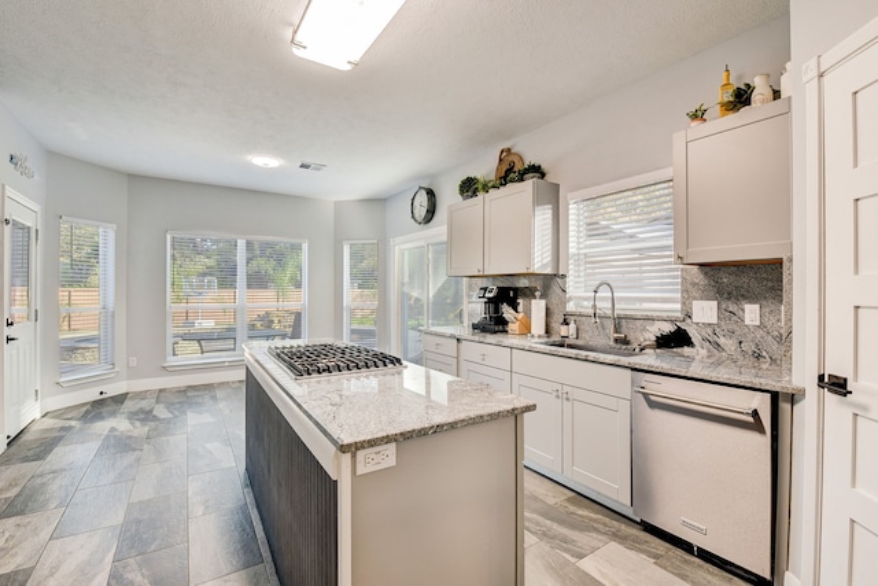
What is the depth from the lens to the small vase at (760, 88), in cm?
201.0
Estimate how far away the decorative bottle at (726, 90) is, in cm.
214.6
